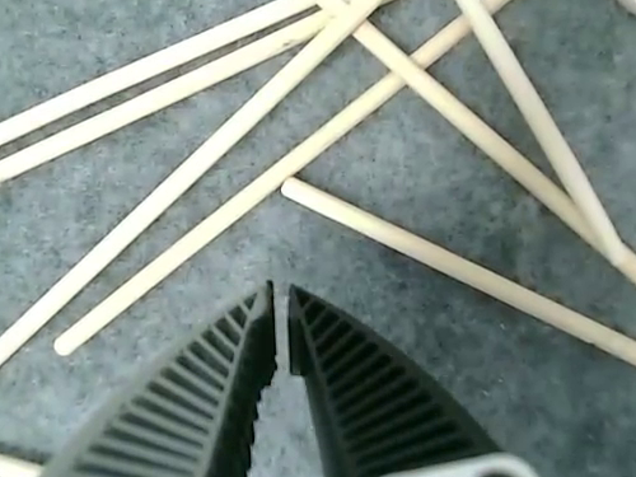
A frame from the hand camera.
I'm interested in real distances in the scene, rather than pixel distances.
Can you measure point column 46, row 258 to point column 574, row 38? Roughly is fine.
About 16 cm.
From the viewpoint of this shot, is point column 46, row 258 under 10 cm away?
No.
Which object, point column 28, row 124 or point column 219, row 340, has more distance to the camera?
Point column 28, row 124.
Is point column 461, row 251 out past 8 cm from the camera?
Yes.
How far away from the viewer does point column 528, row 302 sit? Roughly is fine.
About 15 cm.
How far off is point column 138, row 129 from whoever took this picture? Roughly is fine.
About 17 cm.
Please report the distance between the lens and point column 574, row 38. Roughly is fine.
About 16 cm.
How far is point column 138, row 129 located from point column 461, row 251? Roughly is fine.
About 10 cm.
